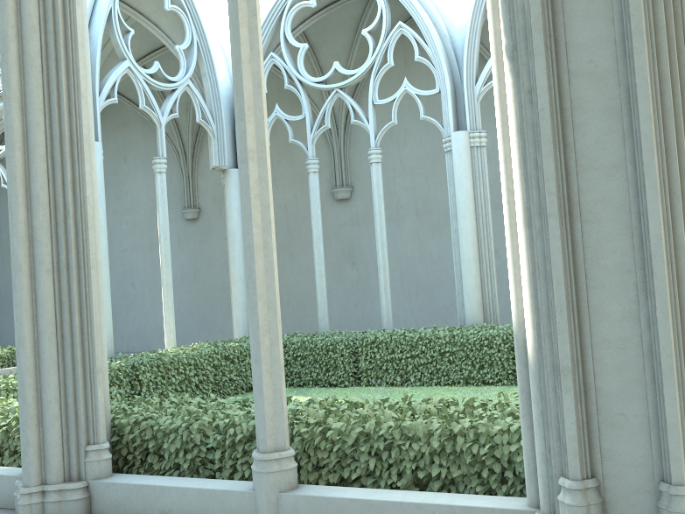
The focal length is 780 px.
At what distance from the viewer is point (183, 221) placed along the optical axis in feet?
68.9

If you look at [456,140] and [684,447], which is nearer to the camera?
[684,447]

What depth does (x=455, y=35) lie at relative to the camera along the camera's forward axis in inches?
517

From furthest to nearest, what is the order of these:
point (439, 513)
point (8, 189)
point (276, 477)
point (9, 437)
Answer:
point (9, 437), point (8, 189), point (276, 477), point (439, 513)

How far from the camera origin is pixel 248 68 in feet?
14.6

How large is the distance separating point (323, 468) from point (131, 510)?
3.94ft

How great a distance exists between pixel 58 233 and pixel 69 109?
81 cm

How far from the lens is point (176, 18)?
14236 mm

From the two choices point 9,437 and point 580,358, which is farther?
point 9,437

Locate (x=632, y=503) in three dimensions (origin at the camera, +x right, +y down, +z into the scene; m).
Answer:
(1.22, 1.04, 3.24)

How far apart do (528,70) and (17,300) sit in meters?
3.46

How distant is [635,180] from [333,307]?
15.7 m

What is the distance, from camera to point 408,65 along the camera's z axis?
17772 mm

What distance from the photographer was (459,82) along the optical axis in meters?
12.9

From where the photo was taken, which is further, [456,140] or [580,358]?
[456,140]

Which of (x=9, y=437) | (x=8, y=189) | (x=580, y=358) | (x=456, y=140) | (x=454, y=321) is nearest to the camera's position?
(x=580, y=358)

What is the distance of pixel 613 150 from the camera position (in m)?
3.27

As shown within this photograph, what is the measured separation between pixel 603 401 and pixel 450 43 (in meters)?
10.6

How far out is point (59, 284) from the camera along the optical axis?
5.08 m

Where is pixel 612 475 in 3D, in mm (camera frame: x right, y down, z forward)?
(1152, 928, 3275)

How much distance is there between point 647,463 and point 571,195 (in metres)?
1.17

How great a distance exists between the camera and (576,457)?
327 centimetres

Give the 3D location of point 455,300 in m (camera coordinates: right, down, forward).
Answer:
(2.52, 0.97, 17.23)
